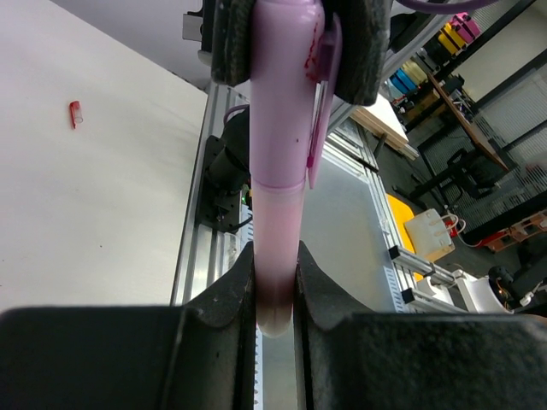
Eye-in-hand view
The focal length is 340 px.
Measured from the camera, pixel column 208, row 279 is 45 centimetres away.
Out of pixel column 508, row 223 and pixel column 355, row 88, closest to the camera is pixel column 355, row 88.
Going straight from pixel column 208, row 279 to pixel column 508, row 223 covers 458 centimetres.
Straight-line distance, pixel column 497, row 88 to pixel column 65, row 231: 514 centimetres.
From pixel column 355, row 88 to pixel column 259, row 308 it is 8 centimetres.
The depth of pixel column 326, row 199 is 77 centimetres.
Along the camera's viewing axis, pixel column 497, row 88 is 422 centimetres out.
